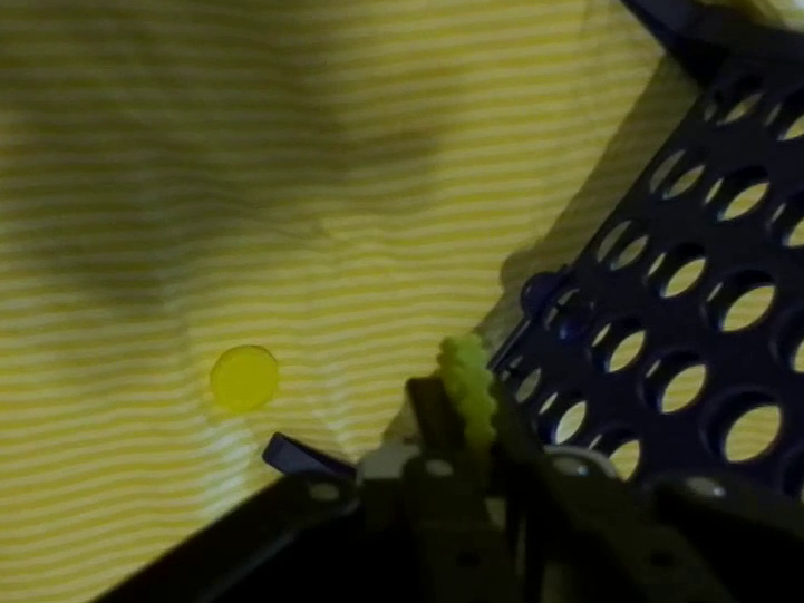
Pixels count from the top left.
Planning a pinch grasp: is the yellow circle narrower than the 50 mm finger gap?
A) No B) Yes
B
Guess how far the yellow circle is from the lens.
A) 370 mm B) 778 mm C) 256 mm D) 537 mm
A
